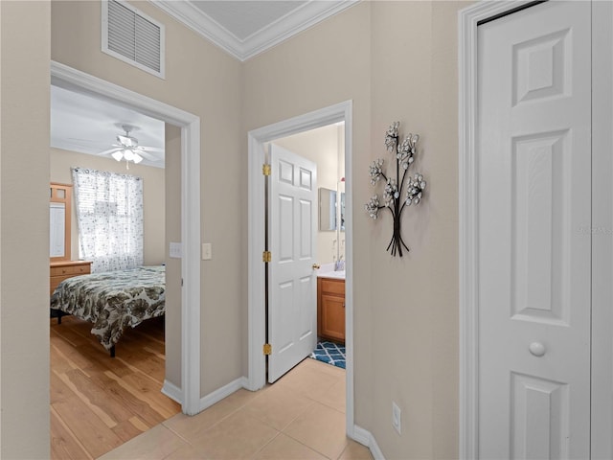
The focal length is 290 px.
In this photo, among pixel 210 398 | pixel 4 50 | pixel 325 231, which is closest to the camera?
pixel 4 50

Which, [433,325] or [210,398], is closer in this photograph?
[433,325]

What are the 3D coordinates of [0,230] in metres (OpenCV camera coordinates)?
(-0.88, 0.00, 0.83)

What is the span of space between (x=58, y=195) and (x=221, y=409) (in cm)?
459

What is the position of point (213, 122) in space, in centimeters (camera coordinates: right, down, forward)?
(-70, -80, 215)

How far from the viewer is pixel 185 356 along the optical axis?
202 centimetres

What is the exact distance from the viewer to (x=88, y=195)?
4.89 m

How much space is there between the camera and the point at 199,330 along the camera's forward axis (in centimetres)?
205

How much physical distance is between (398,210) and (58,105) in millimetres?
3942

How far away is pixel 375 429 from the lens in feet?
5.43

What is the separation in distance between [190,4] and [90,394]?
2.95 meters

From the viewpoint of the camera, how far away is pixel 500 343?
3.54 feet

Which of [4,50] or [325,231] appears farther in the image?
[325,231]

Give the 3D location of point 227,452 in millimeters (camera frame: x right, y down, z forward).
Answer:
(-459, 1293, 1670)

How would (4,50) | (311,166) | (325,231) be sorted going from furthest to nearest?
(325,231)
(311,166)
(4,50)

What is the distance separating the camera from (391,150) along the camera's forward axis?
57.2 inches

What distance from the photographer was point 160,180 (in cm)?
588

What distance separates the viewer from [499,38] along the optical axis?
3.53ft

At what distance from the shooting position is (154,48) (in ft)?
5.90

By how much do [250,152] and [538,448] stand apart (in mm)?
2274

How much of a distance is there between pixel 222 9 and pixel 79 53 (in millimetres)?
946

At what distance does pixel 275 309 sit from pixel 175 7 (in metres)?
2.27

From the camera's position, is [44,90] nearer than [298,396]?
Yes
